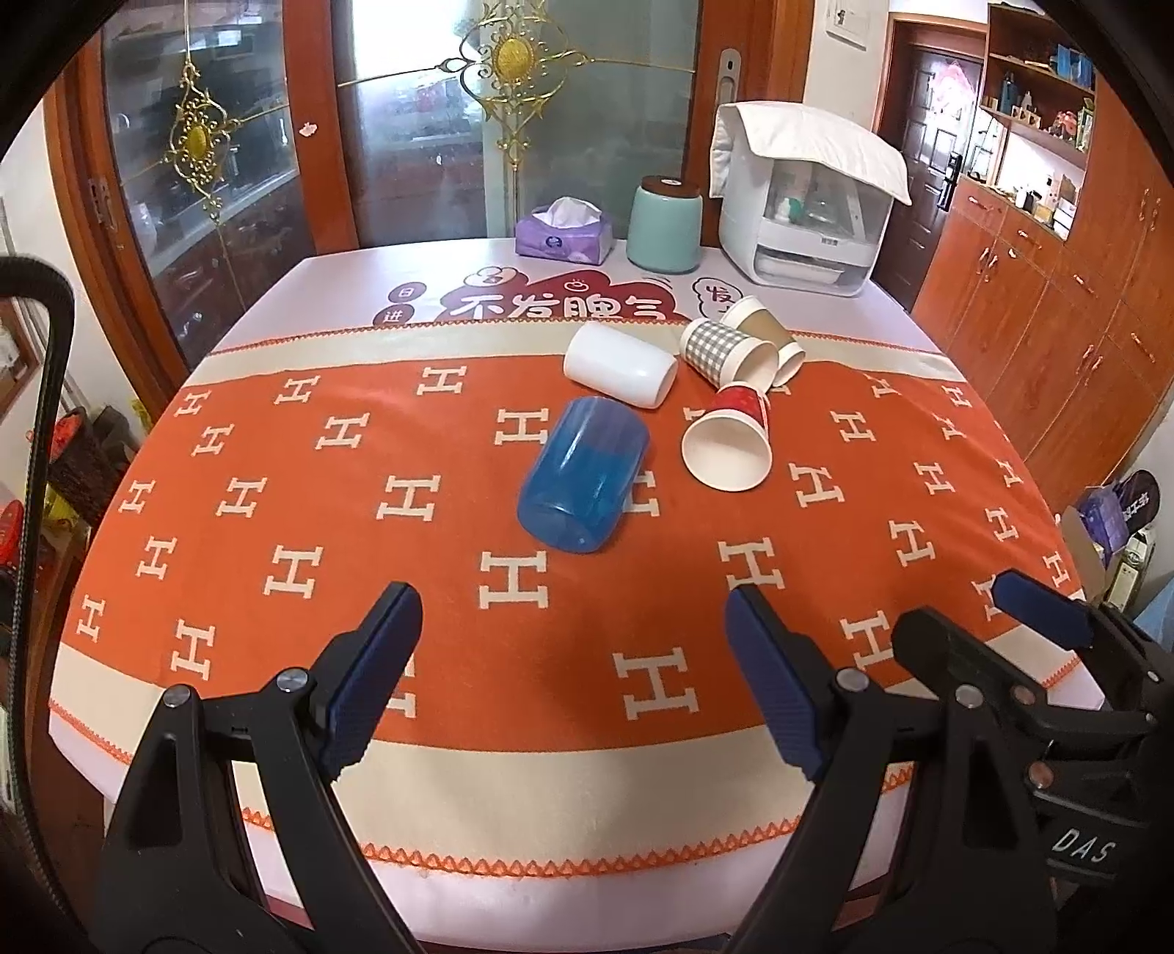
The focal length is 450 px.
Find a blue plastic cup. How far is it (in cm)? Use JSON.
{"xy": [572, 498], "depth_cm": 29.3}
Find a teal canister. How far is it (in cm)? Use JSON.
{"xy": [666, 207], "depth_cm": 56.3}
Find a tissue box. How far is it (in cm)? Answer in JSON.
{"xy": [580, 243], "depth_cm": 62.5}
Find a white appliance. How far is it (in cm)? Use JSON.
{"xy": [805, 183], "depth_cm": 52.5}
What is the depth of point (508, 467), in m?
0.37
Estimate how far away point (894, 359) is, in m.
0.53
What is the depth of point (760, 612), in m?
0.10
